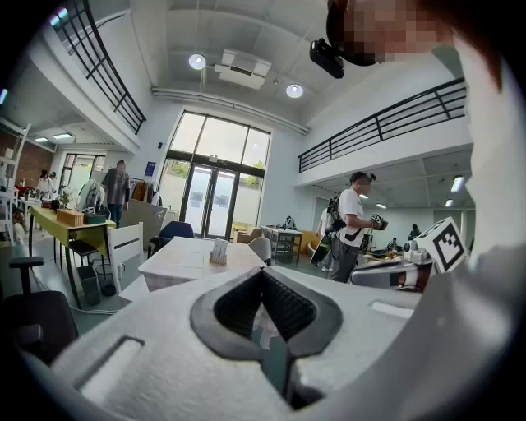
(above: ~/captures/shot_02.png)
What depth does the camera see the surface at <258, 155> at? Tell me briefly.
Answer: 15.0 feet or so.
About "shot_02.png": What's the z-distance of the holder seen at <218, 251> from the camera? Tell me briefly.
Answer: Somewhere near 2.3 feet.
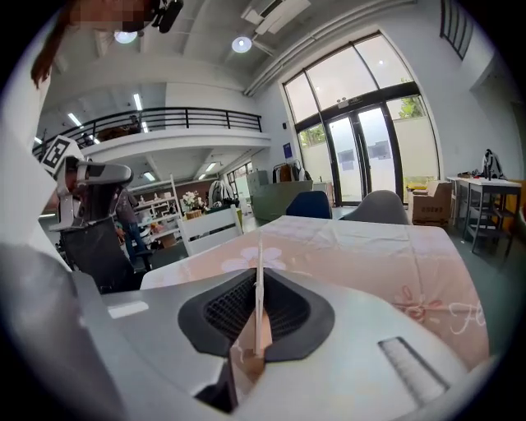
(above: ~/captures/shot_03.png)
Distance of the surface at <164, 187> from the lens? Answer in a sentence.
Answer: I'd say 19.2 feet.
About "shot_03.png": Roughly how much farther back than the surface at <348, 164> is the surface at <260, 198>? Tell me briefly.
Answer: 3.5 feet, approximately.
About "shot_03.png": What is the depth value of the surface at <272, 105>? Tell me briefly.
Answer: Roughly 11.8 feet from the viewpoint.
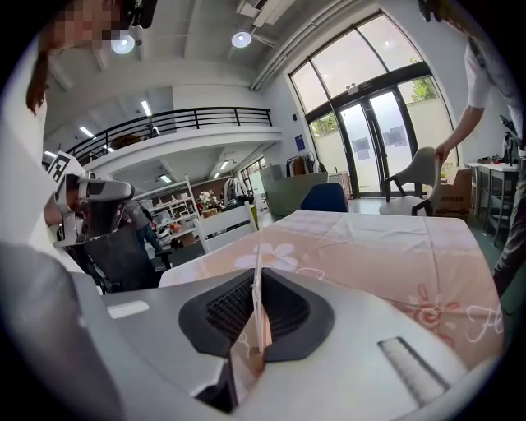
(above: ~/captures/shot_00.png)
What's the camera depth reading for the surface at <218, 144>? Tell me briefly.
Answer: About 10.0 feet from the camera.
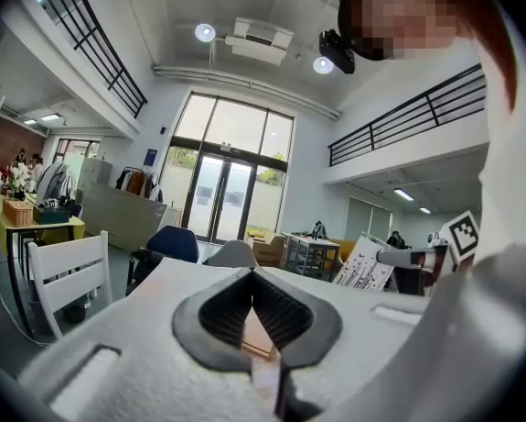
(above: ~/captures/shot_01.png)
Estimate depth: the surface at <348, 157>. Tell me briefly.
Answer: 11.6 feet.
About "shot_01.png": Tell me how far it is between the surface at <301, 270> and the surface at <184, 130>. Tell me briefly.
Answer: ~15.5 feet
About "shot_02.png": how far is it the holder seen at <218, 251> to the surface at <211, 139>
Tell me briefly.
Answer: approx 14.9 feet
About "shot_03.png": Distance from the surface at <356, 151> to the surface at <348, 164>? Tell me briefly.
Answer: Straight line: 1.3 feet.
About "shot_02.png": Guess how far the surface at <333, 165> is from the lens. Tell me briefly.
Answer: 10.1 feet.
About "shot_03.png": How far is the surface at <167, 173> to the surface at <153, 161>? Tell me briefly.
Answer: ~7.1 feet
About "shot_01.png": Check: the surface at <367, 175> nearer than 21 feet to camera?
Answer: Yes.
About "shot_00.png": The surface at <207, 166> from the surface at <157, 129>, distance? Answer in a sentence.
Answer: That's roughly 9.2 feet.
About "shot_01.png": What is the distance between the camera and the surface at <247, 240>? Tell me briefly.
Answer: Around 12.4 feet.
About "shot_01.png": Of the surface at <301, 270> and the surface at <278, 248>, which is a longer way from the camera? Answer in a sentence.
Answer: The surface at <278, 248> is further.
